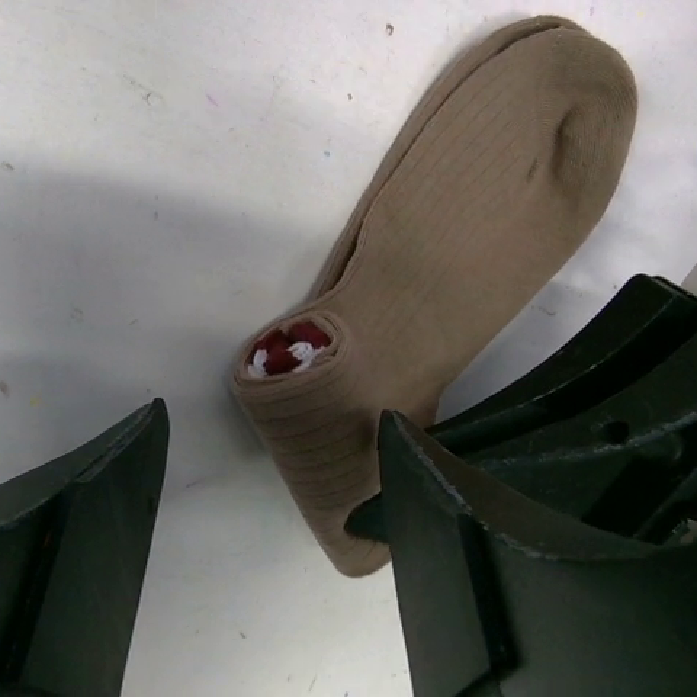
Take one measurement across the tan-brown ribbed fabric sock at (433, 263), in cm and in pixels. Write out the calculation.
Real span ≈ 17.1 cm
Opposite edges: (292, 491), (580, 27)
Apparent span = √((580 − 292)² + (491 − 27)²) = 546 px
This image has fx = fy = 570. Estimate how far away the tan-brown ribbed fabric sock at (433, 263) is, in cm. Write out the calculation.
Depth = focal length × real span ÷ apparent span = 570 × 17.1 ÷ 546 = 17.9 cm
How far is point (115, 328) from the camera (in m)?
0.15
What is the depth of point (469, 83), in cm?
17.8
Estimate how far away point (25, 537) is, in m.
0.07
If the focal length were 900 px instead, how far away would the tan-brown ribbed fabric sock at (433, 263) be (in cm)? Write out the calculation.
Depth = focal length × real span ÷ apparent span = 900 × 17.1 ÷ 546 = 28.2 cm
